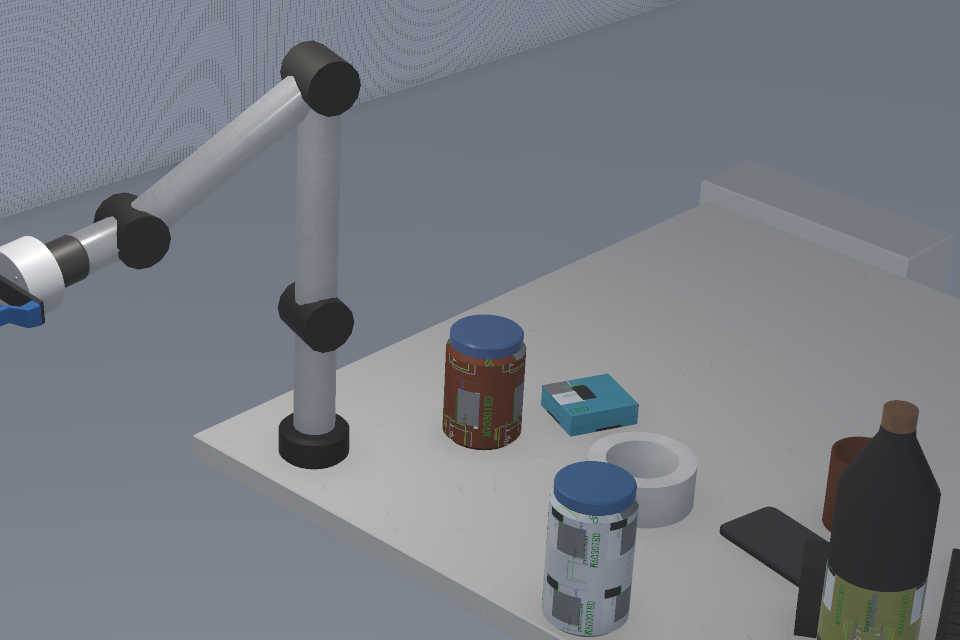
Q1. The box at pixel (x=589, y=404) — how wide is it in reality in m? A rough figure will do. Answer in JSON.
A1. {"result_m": 0.1}

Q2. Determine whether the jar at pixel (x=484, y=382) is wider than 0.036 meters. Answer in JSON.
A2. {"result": true}

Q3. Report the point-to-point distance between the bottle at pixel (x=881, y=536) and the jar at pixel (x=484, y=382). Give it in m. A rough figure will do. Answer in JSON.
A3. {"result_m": 0.6}

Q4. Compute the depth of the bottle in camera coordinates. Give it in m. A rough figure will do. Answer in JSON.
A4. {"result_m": 1.9}

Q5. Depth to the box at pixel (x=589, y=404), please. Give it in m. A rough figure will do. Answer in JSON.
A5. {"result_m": 2.5}

